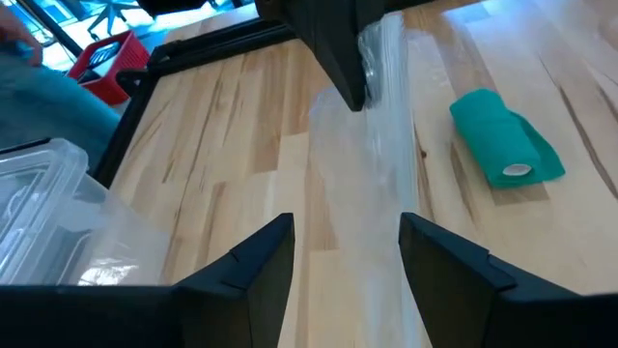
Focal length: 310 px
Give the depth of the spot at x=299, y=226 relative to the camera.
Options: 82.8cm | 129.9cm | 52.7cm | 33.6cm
33.6cm
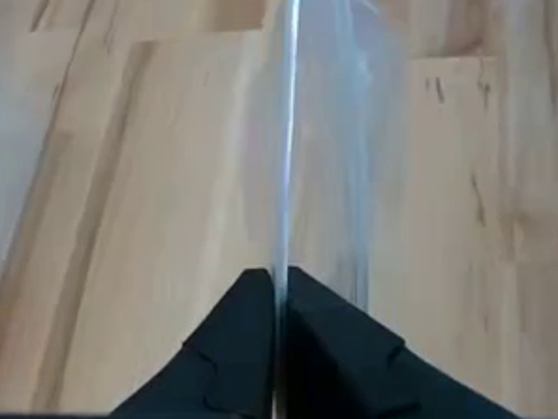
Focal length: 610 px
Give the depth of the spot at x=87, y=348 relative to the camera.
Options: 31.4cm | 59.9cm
31.4cm
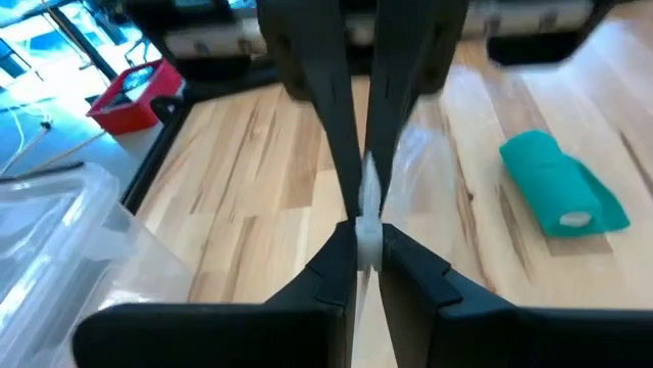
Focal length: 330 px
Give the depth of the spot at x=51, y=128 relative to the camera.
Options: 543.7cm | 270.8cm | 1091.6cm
270.8cm
